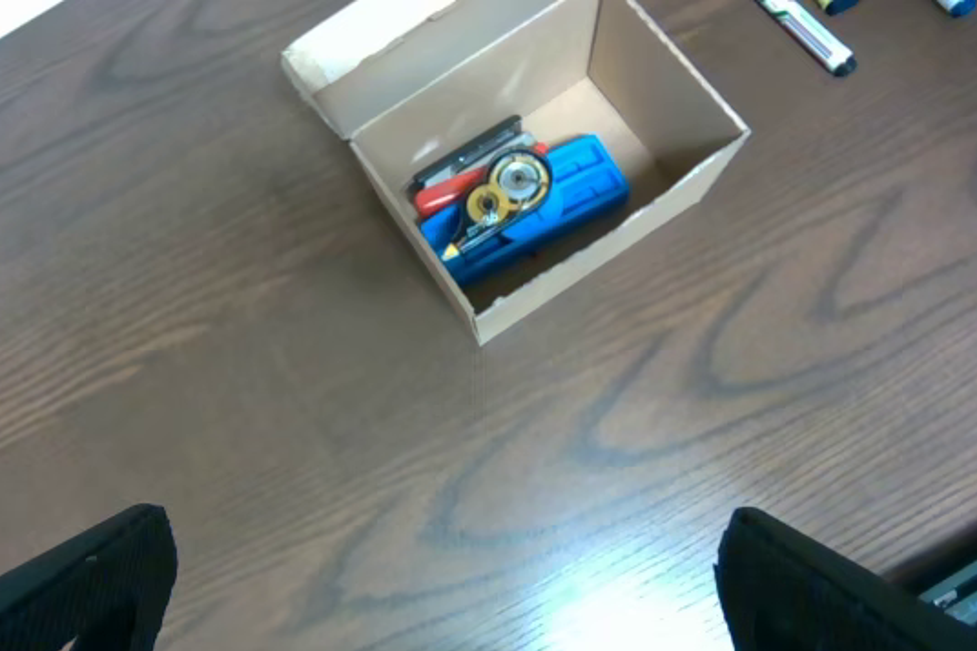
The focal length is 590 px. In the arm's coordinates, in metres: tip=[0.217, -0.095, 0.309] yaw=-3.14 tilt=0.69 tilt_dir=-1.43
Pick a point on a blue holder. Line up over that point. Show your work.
Blue holder: at (591, 188)
Where the gripper would land: (490, 480)
Offset right in the picture ≈ 0.073 m
Offset up in the picture ≈ 0.201 m
Picture right, in the arm's axes = (cos(yaw), sin(yaw)) = (cos(-3.14), sin(-3.14)) = (-1.000, -0.002)
Picture up, in the arm's axes = (-sin(yaw), cos(yaw)) = (0.002, -1.000)
Move = offset right * picture right + offset up * picture up = 0.073 * (-1.000, -0.002) + 0.201 * (0.002, -1.000) = (-0.073, -0.201) m
Target = tip + move = (0.217, -0.095) + (-0.073, -0.201) = (0.144, -0.296) m
Distance to move = sqrt((-0.073)^2 + (-0.201)^2) = 0.214 m
Lined up before moving (within 0.02 m)? 0.214 >= 0.02, so no
